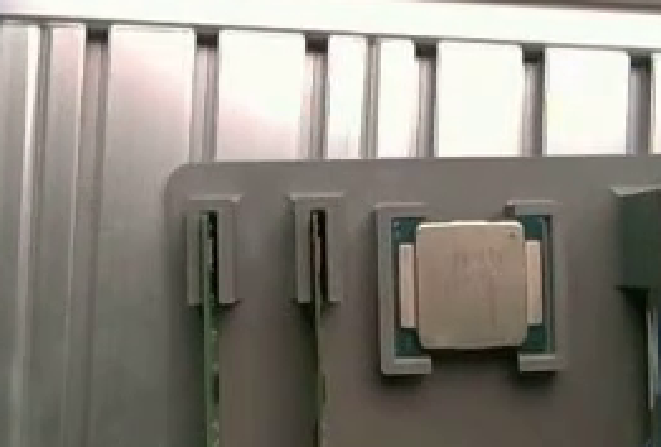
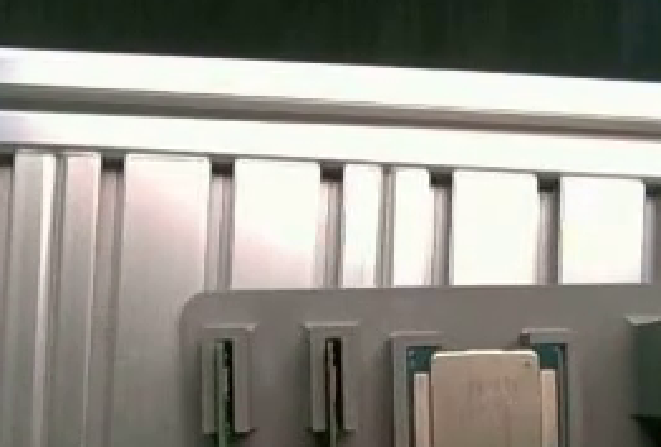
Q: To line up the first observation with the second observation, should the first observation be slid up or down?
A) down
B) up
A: A
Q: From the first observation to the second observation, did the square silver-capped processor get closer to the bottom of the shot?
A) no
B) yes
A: B
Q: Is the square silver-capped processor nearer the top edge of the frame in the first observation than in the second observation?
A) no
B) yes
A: B
